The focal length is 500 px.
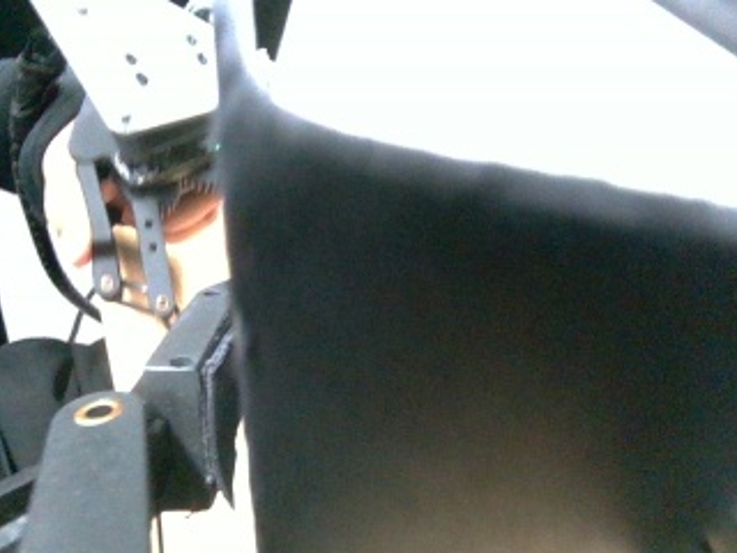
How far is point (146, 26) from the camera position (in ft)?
0.495

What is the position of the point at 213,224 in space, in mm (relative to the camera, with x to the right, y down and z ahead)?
(-75, -25, 237)

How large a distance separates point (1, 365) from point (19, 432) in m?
0.062

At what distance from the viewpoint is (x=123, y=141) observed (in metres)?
0.154

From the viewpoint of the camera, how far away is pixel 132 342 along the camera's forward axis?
265mm

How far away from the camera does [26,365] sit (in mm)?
302

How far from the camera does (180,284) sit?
0.743 feet

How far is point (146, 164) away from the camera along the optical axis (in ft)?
0.608

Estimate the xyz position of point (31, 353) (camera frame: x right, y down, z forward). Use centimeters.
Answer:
(-22.0, 5.0, 31.1)

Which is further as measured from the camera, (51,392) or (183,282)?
(51,392)

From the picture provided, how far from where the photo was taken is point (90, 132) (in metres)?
0.190

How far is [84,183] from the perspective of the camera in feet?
0.648

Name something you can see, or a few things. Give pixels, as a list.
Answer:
- blurred black cover (521, 372)

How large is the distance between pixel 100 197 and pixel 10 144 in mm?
119

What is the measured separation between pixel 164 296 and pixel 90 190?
53 mm

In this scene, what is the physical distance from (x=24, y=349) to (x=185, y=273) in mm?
173
